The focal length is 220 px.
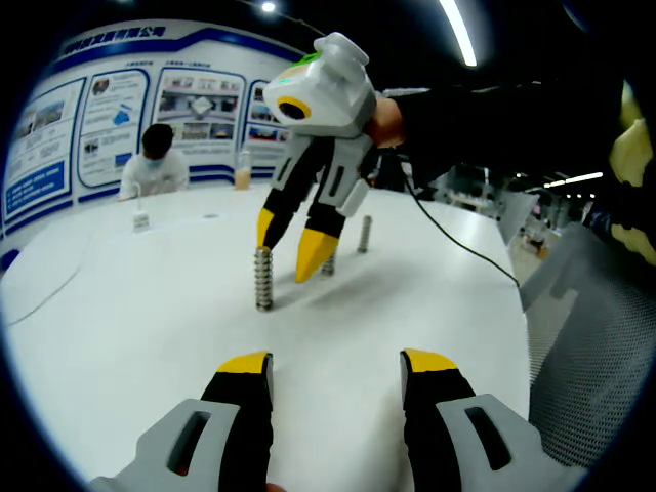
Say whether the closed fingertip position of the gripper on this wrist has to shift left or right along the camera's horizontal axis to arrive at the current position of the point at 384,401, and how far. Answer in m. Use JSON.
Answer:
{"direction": "right", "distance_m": 0.030}

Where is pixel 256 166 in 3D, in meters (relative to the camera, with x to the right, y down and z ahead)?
(-0.857, -0.958, 2.214)

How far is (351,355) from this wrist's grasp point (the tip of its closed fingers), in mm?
41

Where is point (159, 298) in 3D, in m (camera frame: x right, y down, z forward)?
(-0.174, 0.047, 0.163)

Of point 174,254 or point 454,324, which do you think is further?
point 174,254

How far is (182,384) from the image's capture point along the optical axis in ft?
0.31

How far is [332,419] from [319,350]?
0.194 feet

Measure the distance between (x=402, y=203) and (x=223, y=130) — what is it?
1886 mm

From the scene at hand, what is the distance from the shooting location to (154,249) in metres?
0.25

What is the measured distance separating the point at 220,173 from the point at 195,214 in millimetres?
1839

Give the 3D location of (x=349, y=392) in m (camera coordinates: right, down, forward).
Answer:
(0.010, 0.090, 0.119)

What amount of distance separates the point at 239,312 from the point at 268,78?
103.97 inches

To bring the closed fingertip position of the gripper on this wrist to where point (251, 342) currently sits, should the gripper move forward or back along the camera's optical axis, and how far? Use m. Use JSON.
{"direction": "forward", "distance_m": 0.031}

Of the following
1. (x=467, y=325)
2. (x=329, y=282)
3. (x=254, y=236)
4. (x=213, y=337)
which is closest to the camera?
(x=213, y=337)

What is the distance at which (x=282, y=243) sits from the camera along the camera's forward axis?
33.9 centimetres

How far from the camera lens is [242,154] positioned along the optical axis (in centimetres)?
80.5

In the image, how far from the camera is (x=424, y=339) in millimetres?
170

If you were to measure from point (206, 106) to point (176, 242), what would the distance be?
2048mm

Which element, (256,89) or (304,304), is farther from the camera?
(256,89)

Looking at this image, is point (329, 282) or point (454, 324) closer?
point (454, 324)

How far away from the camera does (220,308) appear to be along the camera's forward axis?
17.6 cm

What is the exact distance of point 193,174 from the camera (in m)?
1.70

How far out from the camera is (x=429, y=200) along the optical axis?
4.529 ft

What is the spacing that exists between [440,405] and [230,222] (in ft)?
1.47

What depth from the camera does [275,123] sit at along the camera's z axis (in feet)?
7.03

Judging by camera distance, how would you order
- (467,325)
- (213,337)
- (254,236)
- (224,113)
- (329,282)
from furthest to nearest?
(224,113), (254,236), (329,282), (467,325), (213,337)

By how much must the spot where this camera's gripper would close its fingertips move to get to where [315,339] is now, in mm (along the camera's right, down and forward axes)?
(-17, 11, 45)
